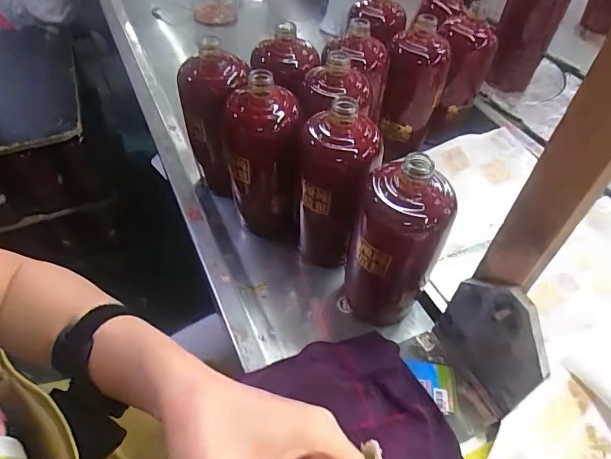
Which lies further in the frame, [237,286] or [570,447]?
[237,286]

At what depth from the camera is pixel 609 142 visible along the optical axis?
10.04 inches

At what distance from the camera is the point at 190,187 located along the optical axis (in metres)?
0.576

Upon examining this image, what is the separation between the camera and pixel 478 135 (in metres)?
0.623

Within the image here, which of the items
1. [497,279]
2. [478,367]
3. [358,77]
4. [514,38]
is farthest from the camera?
[514,38]

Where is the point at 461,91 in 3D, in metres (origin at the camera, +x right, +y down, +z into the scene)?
(0.243, -0.215, 0.690)

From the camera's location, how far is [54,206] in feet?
3.657

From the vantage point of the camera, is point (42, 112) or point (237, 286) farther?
point (42, 112)

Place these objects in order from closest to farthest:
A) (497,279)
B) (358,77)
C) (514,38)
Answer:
1. (497,279)
2. (358,77)
3. (514,38)

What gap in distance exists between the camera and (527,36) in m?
0.712

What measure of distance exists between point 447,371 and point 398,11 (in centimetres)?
47.9

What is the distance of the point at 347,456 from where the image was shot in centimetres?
22.9

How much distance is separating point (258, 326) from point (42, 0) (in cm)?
140.2

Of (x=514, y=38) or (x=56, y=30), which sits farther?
(x=56, y=30)

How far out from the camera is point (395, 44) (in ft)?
1.867

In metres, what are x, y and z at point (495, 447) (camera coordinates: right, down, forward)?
(0.162, 0.185, 0.376)

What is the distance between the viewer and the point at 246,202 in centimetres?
54.5

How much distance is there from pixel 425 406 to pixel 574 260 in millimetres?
262

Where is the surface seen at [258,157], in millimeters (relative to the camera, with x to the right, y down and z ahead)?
(-51, -78, 482)

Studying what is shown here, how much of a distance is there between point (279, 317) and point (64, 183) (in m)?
0.888

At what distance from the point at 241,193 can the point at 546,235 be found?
0.344 metres

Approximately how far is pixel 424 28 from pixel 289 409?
491 millimetres

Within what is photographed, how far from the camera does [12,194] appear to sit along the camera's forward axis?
1.064m
